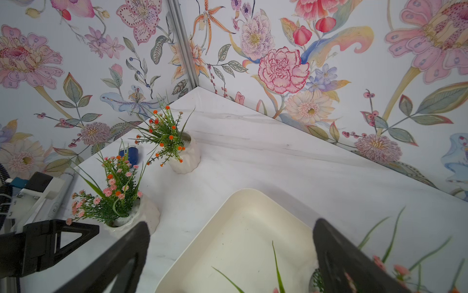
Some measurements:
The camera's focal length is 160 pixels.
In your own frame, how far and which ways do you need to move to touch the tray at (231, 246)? right 0.4 cm, down 24.5 cm and forward 14.8 cm
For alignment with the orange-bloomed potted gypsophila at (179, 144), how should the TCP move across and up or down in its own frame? left 12.1 cm and down 9.7 cm
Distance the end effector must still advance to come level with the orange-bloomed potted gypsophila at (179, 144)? 28.4 cm
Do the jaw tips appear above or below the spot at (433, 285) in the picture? above
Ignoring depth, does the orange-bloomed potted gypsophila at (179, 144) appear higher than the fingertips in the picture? yes
